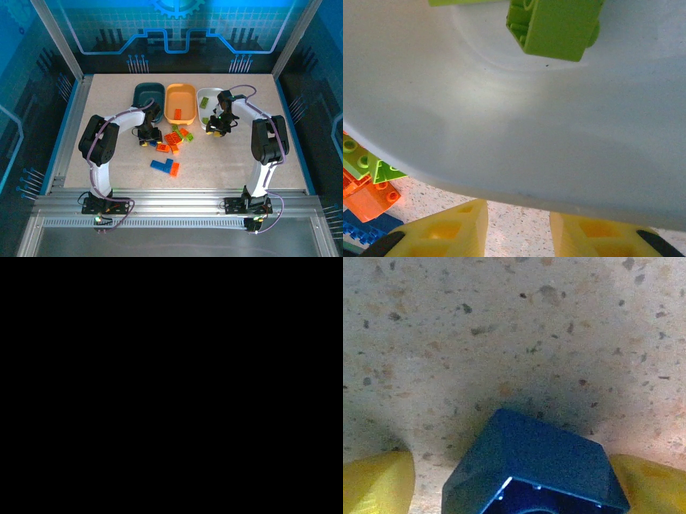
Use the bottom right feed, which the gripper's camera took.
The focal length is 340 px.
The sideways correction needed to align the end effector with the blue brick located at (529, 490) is 0.5 cm to the right.
